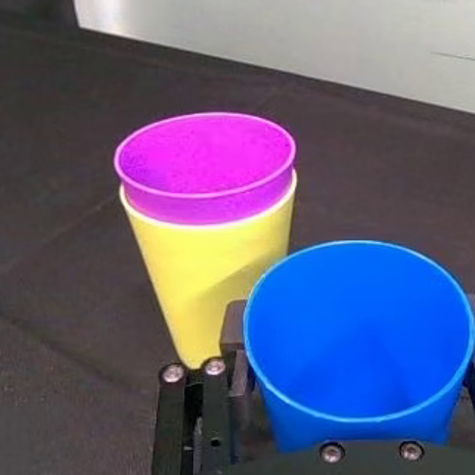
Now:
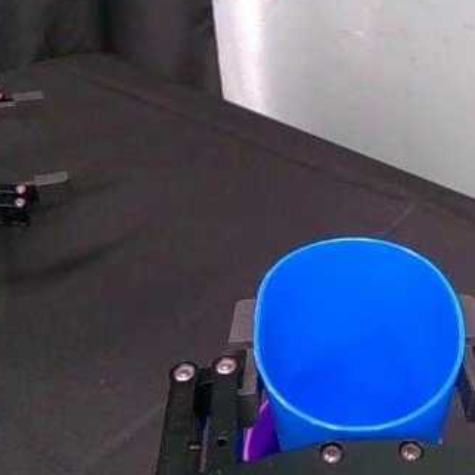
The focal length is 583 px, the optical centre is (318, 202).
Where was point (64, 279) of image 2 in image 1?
out of view
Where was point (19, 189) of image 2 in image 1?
out of view
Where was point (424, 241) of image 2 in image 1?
[288, 112]
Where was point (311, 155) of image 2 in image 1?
[176, 62]
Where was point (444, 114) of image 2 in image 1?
[305, 46]
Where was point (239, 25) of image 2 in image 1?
out of view
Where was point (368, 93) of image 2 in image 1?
[231, 35]
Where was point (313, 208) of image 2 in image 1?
[181, 98]
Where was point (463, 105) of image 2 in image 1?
[322, 34]
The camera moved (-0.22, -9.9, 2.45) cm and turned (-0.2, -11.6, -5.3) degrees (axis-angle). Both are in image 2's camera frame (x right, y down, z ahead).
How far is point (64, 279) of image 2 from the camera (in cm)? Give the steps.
Same point in image 1: out of view, so can't triangulate
Estimated depth: about 40.2 cm
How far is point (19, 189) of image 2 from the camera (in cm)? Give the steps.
Same point in image 1: out of view, so can't triangulate
Estimated depth: about 32.7 cm
